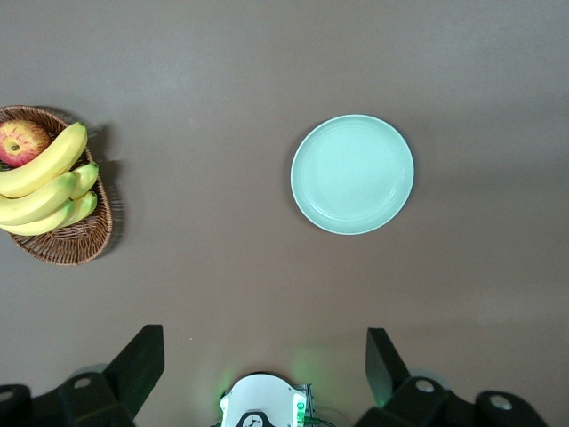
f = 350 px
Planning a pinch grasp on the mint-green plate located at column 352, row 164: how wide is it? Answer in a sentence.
The mint-green plate located at column 352, row 164 is approximately 0.197 m in width.
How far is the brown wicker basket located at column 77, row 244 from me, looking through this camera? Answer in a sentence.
The range from the camera to the brown wicker basket located at column 77, row 244 is 0.634 m.
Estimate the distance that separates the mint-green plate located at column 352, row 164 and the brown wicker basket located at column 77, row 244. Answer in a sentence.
A string stretched from the mint-green plate located at column 352, row 164 to the brown wicker basket located at column 77, row 244 would measure 0.519 m.
